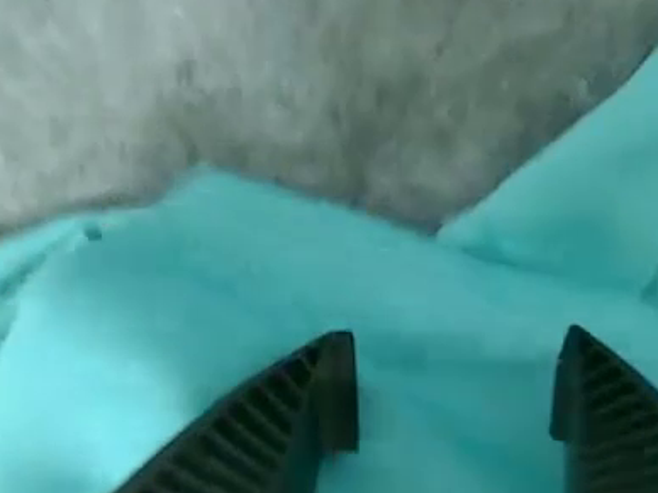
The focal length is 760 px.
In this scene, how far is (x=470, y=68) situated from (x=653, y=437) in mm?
76

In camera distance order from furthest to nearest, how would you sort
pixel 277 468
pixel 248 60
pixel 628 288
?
pixel 248 60
pixel 628 288
pixel 277 468

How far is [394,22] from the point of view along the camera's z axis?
0.14m

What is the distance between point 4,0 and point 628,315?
13.4cm

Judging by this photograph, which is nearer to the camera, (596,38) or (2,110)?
(596,38)

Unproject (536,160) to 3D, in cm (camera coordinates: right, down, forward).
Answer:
(3.7, -1.6, 13.5)

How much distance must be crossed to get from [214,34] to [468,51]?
5.0 centimetres

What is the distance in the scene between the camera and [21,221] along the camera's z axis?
0.17 m

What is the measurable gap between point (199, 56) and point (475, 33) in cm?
5.4

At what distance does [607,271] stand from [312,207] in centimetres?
5.5

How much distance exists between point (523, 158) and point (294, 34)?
50 millimetres

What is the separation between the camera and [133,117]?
6.17 inches

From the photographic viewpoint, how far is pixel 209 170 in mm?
155

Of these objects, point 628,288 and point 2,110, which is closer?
point 628,288

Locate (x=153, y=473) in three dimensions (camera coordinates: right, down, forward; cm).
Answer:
(-2.2, 2.8, 9.9)

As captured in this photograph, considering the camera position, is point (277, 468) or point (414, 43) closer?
point (277, 468)

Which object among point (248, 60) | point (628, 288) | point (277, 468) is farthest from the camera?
point (248, 60)

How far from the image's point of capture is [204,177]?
0.506 feet

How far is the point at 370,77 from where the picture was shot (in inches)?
5.76

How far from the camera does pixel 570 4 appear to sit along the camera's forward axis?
137mm

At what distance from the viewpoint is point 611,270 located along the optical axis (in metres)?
0.13

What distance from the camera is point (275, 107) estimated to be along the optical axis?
15.1 centimetres

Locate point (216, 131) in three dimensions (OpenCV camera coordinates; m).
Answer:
(-0.022, -0.023, 0.154)
